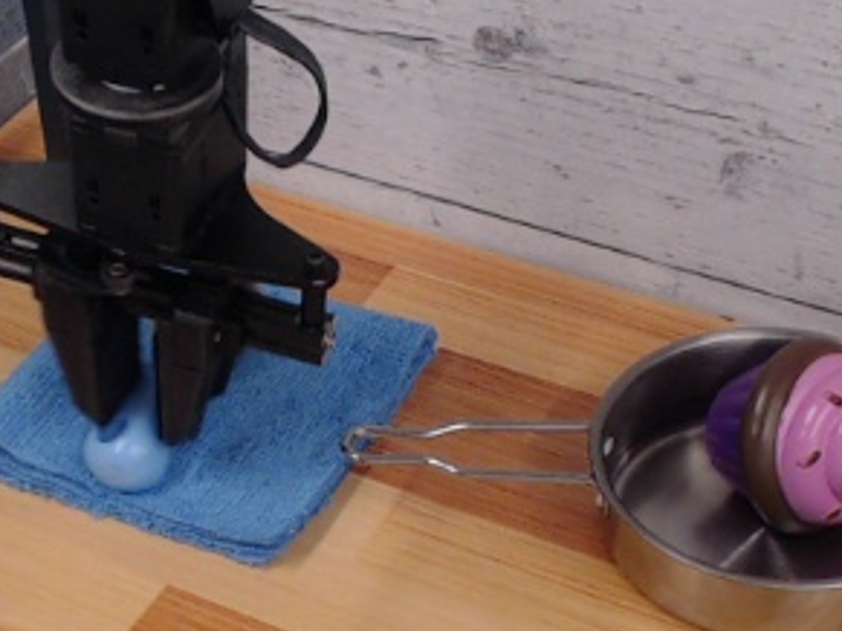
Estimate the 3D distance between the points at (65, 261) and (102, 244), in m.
0.020
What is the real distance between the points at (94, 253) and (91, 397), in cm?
4.2
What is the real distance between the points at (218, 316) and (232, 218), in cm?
2.5
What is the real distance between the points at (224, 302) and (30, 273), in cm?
5.6
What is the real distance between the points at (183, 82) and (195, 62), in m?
0.007
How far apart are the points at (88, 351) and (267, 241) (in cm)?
5.9
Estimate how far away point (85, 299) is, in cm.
45.3
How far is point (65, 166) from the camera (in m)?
0.460
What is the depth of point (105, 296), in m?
0.463
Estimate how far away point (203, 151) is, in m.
0.433
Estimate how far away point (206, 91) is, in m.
0.408
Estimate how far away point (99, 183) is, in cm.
42.8
